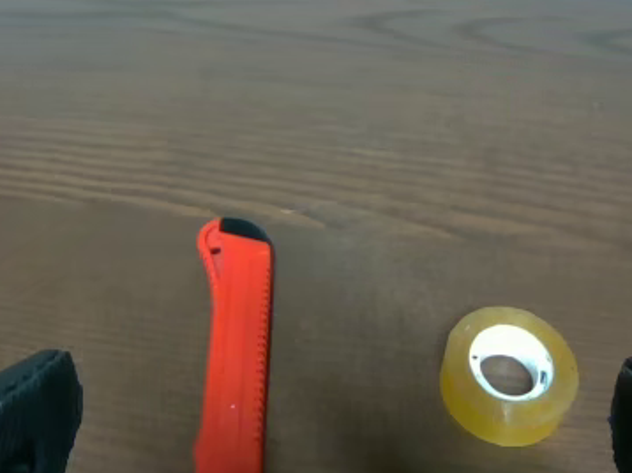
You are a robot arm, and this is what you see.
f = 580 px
Query: If the gripper's lateral error is its position minus the red box cutter's, with rightward positive in the camera view, is that error positive or negative?
Options: positive | negative
Result: positive
Query: Suppose the picture is rotated 360 degrees. Which side of the gripper would the red box cutter then be on, left or right?
Options: right | left
Result: left
Query: If a banner gradually covered the image from the bottom up, which of the yellow tape roll or the red box cutter would be hidden first?
Options: the yellow tape roll | the red box cutter
Result: the yellow tape roll
Query: Someone sees this photo directly on a screen. Which half, right or left, should they look at to find the yellow tape roll?
Options: right | left
Result: right
Query: Would a line sliding down from the top of the photo reach the yellow tape roll before the red box cutter?
Options: yes | no
Result: no
